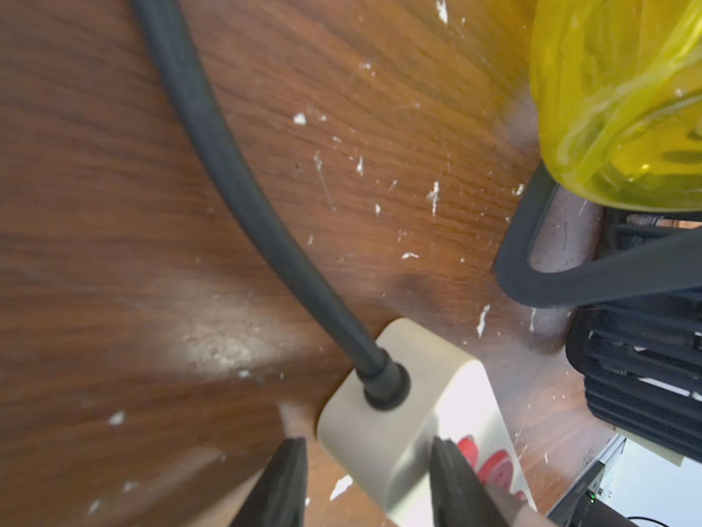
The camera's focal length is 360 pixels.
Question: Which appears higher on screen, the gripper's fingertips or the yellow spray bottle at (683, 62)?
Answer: The yellow spray bottle at (683, 62) is higher in the image.

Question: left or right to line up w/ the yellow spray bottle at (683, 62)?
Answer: Right, I think.

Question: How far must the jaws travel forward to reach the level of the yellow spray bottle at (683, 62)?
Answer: The yellow spray bottle at (683, 62): 1.0 inches.

